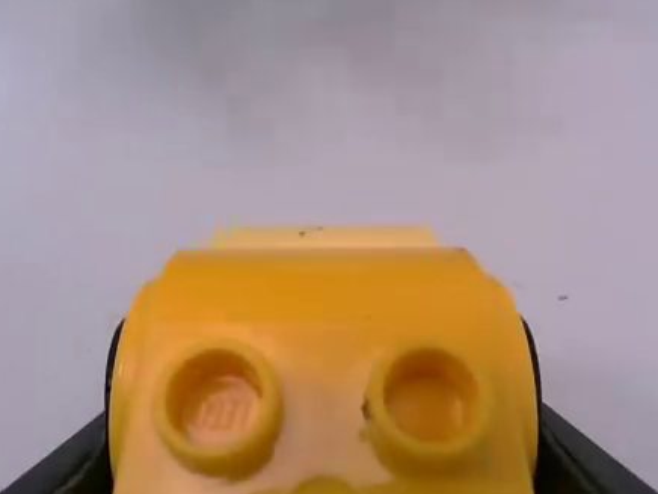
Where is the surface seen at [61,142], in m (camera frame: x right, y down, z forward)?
(-0.082, -0.032, 0.179)

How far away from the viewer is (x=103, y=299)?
0.477 feet

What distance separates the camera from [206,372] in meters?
0.068

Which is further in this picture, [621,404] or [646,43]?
[646,43]

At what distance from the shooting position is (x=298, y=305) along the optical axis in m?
0.075

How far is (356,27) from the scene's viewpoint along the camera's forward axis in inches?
8.24

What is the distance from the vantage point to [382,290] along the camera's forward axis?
77mm

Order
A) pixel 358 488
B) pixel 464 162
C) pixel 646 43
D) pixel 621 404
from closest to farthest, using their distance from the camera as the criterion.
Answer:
1. pixel 358 488
2. pixel 621 404
3. pixel 464 162
4. pixel 646 43

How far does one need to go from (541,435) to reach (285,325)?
3.8 cm

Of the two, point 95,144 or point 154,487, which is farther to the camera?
point 95,144

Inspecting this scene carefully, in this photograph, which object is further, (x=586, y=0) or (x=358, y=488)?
(x=586, y=0)

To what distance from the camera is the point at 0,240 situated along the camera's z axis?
15.7cm

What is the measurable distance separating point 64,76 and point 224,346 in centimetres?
16.8

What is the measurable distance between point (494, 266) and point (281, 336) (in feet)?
0.292

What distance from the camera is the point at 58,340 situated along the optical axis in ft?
0.457

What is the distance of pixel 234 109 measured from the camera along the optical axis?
185mm

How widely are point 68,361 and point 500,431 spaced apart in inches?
4.09

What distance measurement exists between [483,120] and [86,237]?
119 mm

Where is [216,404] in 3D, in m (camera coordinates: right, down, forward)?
(-0.013, 0.018, 0.068)

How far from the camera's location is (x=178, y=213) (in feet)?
0.528

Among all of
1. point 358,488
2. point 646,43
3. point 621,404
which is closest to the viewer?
point 358,488

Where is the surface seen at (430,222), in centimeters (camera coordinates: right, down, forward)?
(2.7, -0.6, 15.6)

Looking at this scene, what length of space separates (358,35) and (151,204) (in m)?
0.097
